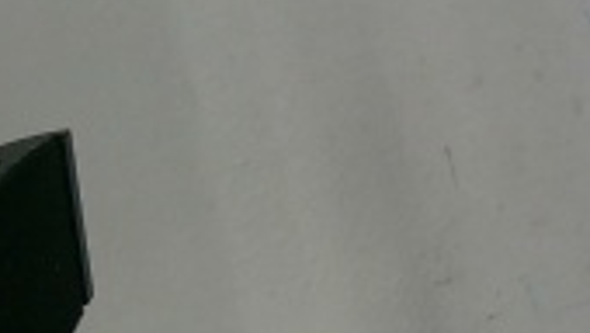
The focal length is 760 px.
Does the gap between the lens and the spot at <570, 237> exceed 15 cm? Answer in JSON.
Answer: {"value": true}
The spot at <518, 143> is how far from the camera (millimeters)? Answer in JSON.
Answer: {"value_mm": 261}
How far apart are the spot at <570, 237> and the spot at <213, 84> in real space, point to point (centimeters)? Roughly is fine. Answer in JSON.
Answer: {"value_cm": 14}
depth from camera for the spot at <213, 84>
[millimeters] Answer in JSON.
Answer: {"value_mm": 267}
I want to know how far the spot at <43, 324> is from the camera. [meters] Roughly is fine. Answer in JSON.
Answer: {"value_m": 0.09}
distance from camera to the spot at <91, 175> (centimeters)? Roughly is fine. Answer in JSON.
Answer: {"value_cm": 27}
